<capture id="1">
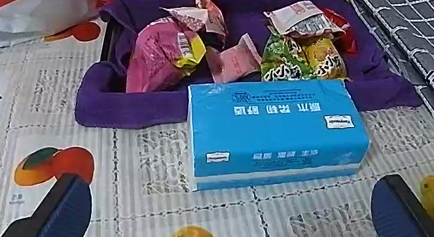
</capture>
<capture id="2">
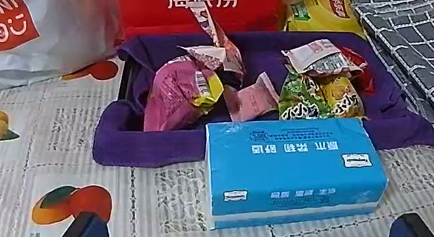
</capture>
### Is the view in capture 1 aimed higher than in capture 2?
No.

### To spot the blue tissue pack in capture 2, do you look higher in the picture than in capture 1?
No.

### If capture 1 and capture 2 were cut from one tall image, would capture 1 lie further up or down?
Down.

